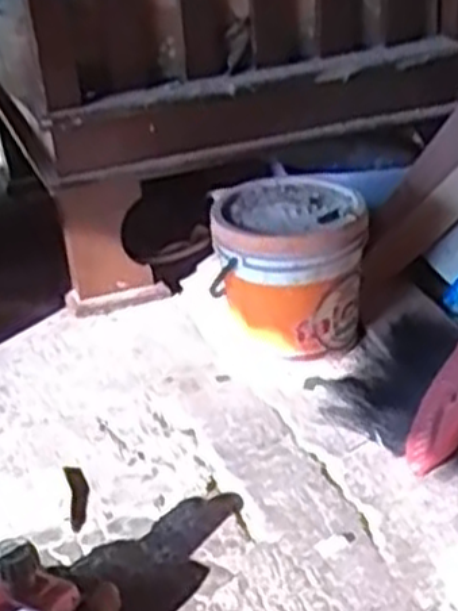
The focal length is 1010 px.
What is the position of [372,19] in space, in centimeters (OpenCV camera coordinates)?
(21.2, -41.8, 152.6)

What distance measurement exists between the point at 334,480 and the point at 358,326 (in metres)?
0.301

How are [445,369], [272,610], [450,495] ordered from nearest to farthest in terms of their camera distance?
[272,610] → [450,495] → [445,369]

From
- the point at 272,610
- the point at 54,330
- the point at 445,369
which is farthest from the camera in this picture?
the point at 54,330

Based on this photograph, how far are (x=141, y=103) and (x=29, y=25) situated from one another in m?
0.171

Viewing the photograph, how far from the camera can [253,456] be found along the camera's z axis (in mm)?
1187

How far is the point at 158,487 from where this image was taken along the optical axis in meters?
1.153

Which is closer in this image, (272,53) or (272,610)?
(272,610)

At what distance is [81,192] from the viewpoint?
57.57 inches

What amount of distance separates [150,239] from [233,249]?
0.318 m

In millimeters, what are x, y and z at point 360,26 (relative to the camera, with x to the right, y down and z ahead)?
(194, -408, 1525)

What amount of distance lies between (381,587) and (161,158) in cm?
73.1

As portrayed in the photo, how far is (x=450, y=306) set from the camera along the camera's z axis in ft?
4.594

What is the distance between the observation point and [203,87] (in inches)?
56.02

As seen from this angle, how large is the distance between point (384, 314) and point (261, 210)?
0.768ft

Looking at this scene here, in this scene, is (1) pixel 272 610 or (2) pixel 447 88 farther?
(2) pixel 447 88

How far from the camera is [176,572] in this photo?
102.0 centimetres

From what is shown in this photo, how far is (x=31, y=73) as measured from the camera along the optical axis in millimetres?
1422

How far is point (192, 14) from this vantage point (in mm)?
1448

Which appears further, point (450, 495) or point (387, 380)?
point (387, 380)

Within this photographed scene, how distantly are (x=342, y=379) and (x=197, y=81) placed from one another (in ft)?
1.498

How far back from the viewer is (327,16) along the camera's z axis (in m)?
1.504

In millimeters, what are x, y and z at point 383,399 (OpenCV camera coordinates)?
(188, 115, 1219)
